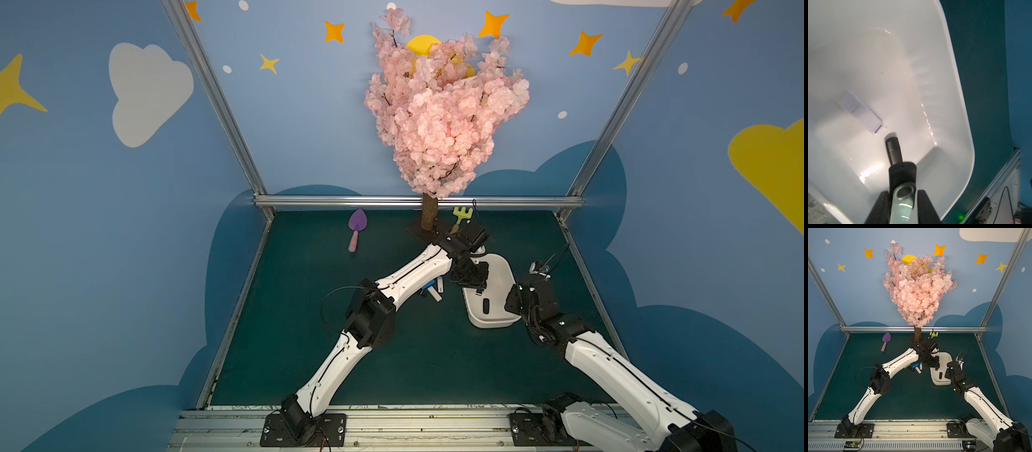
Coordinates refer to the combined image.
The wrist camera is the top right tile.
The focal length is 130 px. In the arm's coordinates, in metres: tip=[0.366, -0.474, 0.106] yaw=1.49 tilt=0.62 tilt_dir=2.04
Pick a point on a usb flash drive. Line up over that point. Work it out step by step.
Usb flash drive: pixel (901, 172)
Going straight down, the gripper lands at: (905, 186)
Gap right in the picture ≈ -0.007 m
Gap up in the picture ≈ 0.017 m
Picture right, in the arm's axes = (cos(yaw), sin(yaw)) = (cos(1.49), sin(1.49)) = (0.081, 0.997)
Picture up, in the arm's axes = (-sin(yaw), cos(yaw)) = (-0.997, 0.081)
Move = gap right × picture right + gap up × picture up = -0.007 × (0.081, 0.997) + 0.017 × (-0.997, 0.081) = (-0.018, -0.006) m
Target = tip + move = (0.366, -0.474) + (-0.018, -0.006) = (0.348, -0.480) m
Length of the move = √((-0.018)² + (-0.006)²) = 0.019 m
Lined up before the move (within 0.02 m)? 0.019 < 0.02, so yes
